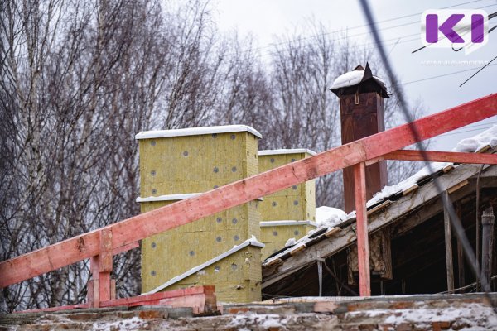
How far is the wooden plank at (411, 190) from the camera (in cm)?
1541.0
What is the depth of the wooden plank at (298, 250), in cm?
1616.8
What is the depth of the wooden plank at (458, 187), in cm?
1516.2
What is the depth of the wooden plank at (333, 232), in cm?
1582.3
